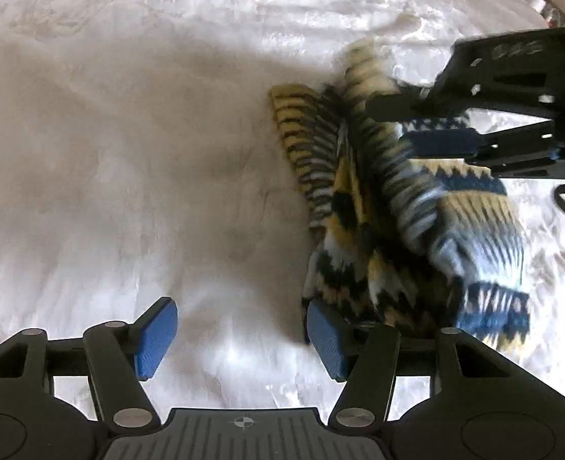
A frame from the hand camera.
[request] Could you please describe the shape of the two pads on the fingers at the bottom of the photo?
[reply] They are roughly rectangular blocks, tilted at an angle.
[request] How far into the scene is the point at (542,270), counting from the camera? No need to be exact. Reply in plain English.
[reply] The depth is 33 centimeters.
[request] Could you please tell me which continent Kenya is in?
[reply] Kenya is in Africa.
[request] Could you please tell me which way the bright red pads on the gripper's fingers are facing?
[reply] The pads on the gripper's fingers are actually blue, not red, and they face inward towards each other.
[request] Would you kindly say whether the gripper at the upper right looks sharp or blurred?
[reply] Blurred, especially around its fingertips.
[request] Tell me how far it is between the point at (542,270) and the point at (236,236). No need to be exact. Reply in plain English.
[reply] Somewhere around 32 centimeters.
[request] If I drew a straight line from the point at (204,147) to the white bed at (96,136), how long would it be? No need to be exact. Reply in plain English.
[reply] That's roughly 7 centimeters.
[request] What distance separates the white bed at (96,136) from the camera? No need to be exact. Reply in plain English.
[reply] I'd say 22 centimeters.
